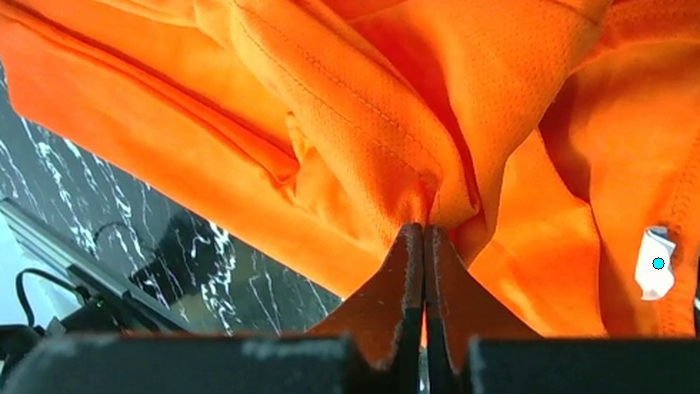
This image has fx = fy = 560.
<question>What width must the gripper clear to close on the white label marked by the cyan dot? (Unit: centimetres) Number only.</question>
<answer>1.2</answer>
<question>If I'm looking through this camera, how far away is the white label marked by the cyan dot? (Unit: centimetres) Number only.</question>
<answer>20.2</answer>
